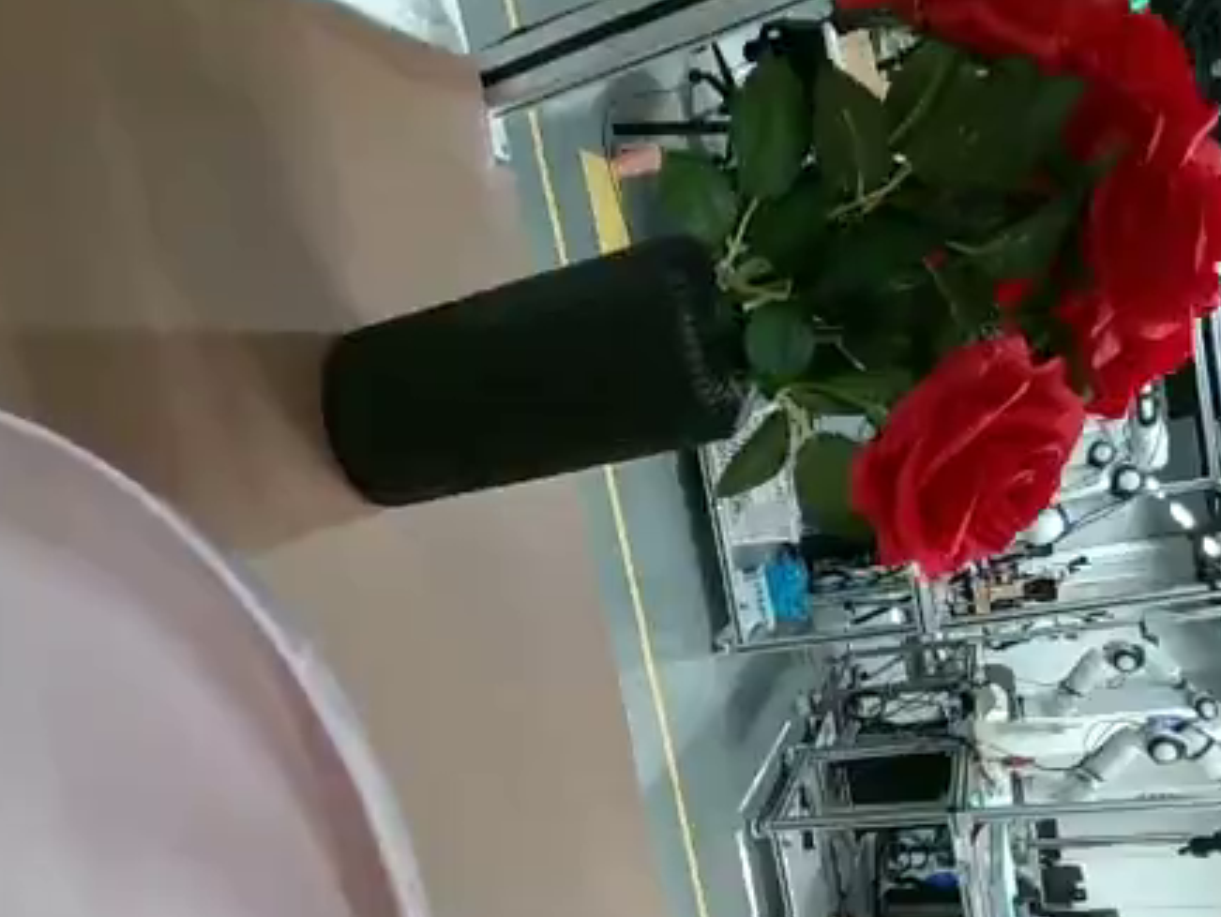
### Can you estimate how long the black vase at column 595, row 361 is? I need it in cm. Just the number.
20.1

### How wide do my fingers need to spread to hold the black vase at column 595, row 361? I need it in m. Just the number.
0.088

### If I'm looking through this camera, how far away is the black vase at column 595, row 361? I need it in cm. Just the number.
47.6

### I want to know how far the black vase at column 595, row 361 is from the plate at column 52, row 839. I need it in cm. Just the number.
34.7

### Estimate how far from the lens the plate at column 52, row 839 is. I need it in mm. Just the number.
184

